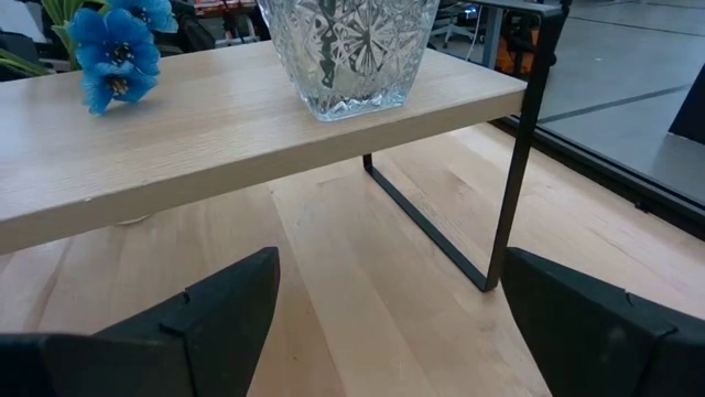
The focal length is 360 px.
How far is the surface at (545, 138) from where the picture was taken? Answer: ~0.4 m
I need to know: is the surface at (589, 323) nearer the camera than the surface at (635, 93) is? Answer: yes
Say whether the surface at (362, 109) is located less than 0.096 m from the camera that shot this. Answer: no
How far is the surface at (581, 129) from where the picture was taken? Answer: ~2.2 m
